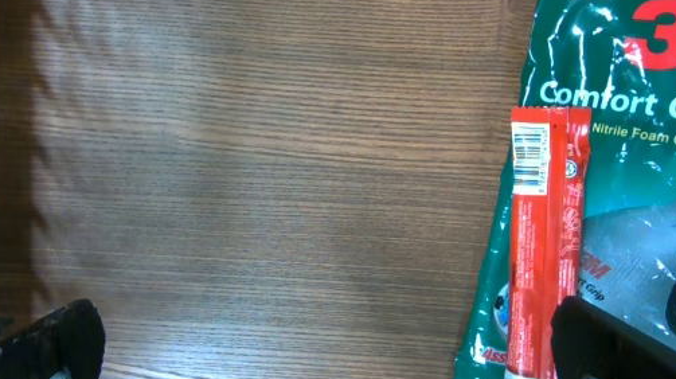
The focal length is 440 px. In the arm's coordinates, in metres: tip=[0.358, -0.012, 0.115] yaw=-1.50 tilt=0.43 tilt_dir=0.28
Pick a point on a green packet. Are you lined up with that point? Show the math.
Green packet: pixel (644, 42)
Where the gripper would land: (351, 227)
Offset right in the image ≈ 0.123 m
Offset up in the image ≈ 0.086 m
Image right, in the arm's axes = (cos(yaw), sin(yaw)) = (cos(-1.50), sin(-1.50)) = (0.071, -0.997)
Image up, in the arm's axes = (-sin(yaw), cos(yaw)) = (0.997, 0.071)
Move = offset right * image right + offset up * image up = 0.123 * (0.071, -0.997) + 0.086 * (0.997, 0.071) = (0.094, -0.117) m
Target = tip + move = (0.358, -0.012) + (0.094, -0.117) = (0.452, -0.129) m
Distance to move = sqrt(0.094^2 + (-0.117)^2) = 0.150 m
Lined up (within 0.02 m)? 0.150 >= 0.02, so no
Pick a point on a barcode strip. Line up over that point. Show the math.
Barcode strip: pixel (531, 133)
Where the gripper would land: (351, 227)
Offset right in the image ≈ 0.081 m
Offset up in the image ≈ 0.047 m
Image right, in the arm's axes = (cos(yaw), sin(yaw)) = (cos(-1.50), sin(-1.50)) = (0.071, -0.997)
Image up, in the arm's axes = (-sin(yaw), cos(yaw)) = (0.997, 0.071)
Move = offset right * image right + offset up * image up = 0.081 * (0.071, -0.997) + 0.047 * (0.997, 0.071) = (0.053, -0.077) m
Target = tip + move = (0.358, -0.012) + (0.053, -0.077) = (0.411, -0.089) m
Distance to move = sqrt(0.053^2 + (-0.077)^2) = 0.093 m
Lined up before moving (within 0.02 m)? 0.093 >= 0.02, so no
